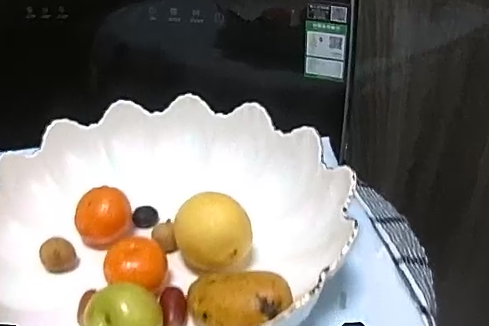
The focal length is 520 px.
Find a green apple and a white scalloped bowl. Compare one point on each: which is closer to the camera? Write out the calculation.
Green apple: pixel (122, 318), depth ≈ 29.4 cm
White scalloped bowl: pixel (178, 152), depth ≈ 46.0 cm
Depths: 29.4 < 46.0
Closer: green apple
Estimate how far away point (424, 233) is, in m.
0.587
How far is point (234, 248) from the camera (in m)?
0.346
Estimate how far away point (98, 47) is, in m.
0.634
